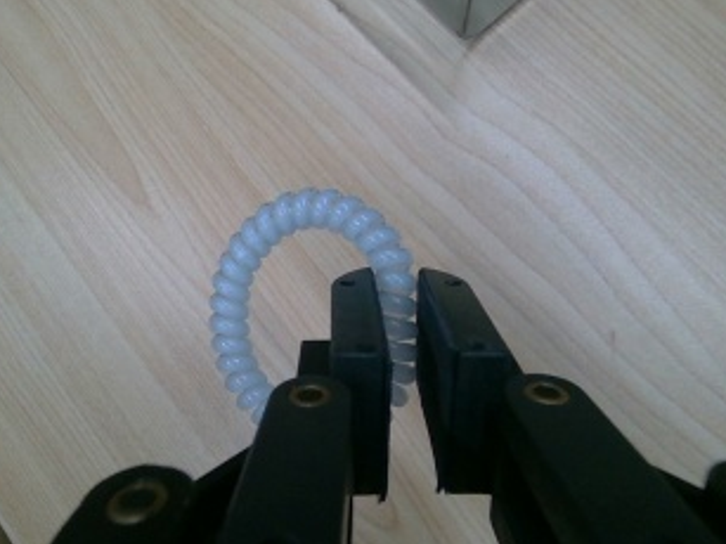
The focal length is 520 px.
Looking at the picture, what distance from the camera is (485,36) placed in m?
0.20

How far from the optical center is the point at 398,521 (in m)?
0.18

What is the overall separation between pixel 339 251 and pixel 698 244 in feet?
0.43

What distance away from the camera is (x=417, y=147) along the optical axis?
199 millimetres

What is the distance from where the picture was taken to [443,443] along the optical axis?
7.7 centimetres

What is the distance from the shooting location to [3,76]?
8.60 inches

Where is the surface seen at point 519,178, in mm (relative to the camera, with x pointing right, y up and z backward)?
(58, 35, -194)

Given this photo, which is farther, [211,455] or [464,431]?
[211,455]

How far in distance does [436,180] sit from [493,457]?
0.451 feet

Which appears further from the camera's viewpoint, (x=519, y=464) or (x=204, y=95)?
(x=204, y=95)

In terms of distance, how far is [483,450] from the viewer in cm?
7.5

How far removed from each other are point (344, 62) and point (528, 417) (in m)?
0.18

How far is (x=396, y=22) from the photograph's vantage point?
20.7 centimetres

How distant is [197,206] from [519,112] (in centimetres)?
13.0

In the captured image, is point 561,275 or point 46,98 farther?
point 46,98

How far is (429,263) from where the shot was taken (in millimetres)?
193

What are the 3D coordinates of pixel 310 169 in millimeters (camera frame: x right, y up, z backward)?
(-20, 40, -201)
